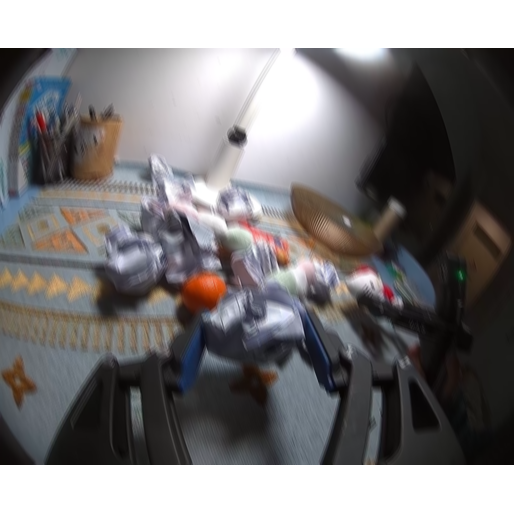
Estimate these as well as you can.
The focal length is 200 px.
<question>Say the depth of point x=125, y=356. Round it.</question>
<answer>11 centimeters.</answer>
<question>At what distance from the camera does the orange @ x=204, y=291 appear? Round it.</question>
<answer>15 centimeters.</answer>
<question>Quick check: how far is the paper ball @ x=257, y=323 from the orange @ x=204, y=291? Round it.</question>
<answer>8 centimeters.</answer>
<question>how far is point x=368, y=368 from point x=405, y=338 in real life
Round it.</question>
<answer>35 centimeters.</answer>
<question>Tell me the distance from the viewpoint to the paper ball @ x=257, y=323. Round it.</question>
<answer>8 centimeters.</answer>
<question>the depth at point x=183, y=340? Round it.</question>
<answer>8 centimeters.</answer>
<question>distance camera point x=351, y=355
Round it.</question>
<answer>7 centimeters.</answer>
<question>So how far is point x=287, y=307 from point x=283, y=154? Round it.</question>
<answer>47 centimeters.</answer>
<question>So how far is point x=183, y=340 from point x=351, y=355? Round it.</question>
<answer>7 centimeters.</answer>
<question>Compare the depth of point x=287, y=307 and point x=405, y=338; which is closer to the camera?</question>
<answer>Point x=287, y=307.</answer>
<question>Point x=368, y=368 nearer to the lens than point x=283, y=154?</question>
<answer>Yes.</answer>
